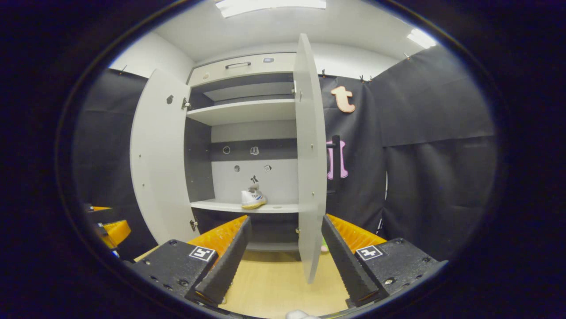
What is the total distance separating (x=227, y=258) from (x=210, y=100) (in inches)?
33.95

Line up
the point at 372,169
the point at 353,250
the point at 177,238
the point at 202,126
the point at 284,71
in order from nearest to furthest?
the point at 353,250, the point at 177,238, the point at 284,71, the point at 202,126, the point at 372,169

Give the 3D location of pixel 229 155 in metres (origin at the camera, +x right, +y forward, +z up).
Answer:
(-0.301, 0.736, 0.046)

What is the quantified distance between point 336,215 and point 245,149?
2.784 ft

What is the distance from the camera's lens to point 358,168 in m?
0.956

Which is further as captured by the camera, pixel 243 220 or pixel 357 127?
pixel 357 127

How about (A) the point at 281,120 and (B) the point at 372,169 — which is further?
(B) the point at 372,169

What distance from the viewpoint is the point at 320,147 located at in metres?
0.181

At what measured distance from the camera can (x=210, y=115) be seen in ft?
1.772

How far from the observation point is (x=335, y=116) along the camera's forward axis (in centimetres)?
96.9

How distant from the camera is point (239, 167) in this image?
73.9cm

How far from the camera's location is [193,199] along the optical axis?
52.9cm

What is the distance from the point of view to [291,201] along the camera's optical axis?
661 mm

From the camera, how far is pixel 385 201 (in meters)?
0.931

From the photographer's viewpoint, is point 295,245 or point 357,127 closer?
point 295,245

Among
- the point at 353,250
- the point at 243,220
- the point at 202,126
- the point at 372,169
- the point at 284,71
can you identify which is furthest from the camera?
the point at 372,169

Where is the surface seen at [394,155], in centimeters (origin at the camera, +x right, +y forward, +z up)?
(81.4, 81.6, 6.2)

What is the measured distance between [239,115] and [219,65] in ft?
1.037

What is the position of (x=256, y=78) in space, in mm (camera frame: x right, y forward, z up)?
(-121, 505, 418)

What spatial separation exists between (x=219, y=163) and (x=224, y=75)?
0.526 m

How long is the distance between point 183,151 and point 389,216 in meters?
1.440

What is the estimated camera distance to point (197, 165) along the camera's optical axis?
1.946 feet

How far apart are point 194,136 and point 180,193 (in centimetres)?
30.5
